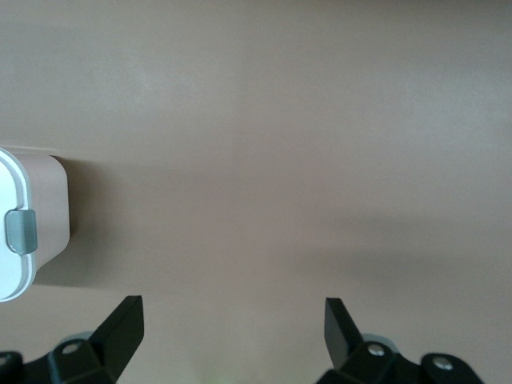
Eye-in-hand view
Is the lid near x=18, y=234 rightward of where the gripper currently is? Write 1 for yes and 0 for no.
0
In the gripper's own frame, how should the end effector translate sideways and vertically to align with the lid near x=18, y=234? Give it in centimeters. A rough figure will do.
It's 32 cm to the left and 3 cm down.
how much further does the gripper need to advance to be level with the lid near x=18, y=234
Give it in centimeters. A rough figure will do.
Something like 27 cm.
